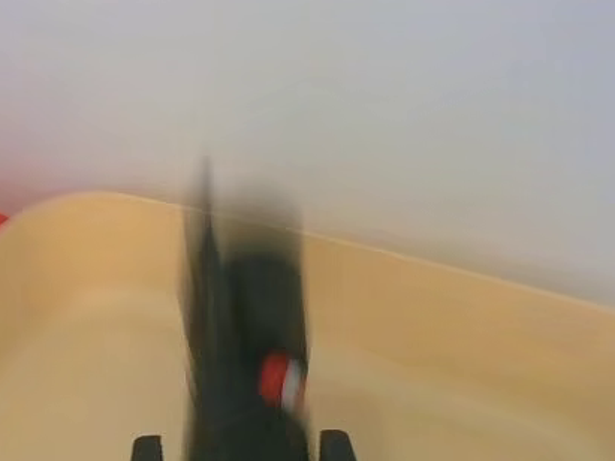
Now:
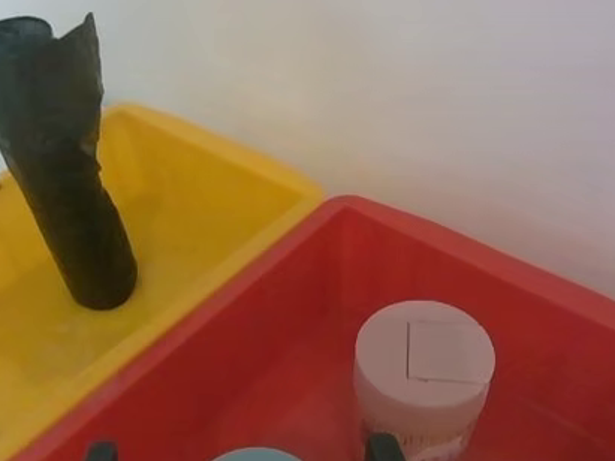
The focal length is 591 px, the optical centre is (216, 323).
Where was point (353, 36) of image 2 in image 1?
out of view
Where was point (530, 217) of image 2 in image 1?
[38, 172]
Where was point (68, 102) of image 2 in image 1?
out of view
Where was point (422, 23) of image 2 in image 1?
out of view
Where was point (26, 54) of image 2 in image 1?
out of view
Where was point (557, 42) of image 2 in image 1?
out of view
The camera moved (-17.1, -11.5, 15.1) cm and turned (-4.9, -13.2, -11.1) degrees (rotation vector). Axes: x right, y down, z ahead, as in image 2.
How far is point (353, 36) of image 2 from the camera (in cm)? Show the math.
Match in image 1: out of view, so can't triangulate
Estimated depth ≈ 32.9 cm
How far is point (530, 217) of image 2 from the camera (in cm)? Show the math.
Match in image 1: (38, 172)
Lens distortion: small
Corrected for the turn = (38, 172) rotated by (4.9, 13.2, 11.1) degrees = (212, 105)
Disparity in x = 212 − 530 = -318 px
Pixels from centre = 212 − 216 = -4 px
Depth = (focal length × move right − pixels from centre × move ahead) ÷ disparity = (591 × (-17.1) − (-4) × 15.1) ÷ (-318) = (-10106.1 − (-60.4)) ÷ (-318) = -10045.7 ÷ (-318) = 31.6 cm
